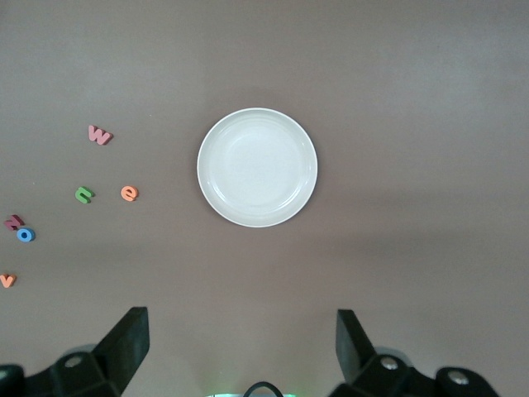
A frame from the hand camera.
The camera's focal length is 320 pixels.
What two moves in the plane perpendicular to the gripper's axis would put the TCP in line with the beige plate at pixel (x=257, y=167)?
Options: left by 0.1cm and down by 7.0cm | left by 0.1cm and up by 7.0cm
left by 0.1cm and up by 7.0cm
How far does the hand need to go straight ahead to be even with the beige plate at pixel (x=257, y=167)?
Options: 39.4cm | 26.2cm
39.4cm
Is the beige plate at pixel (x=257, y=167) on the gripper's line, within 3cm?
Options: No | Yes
No
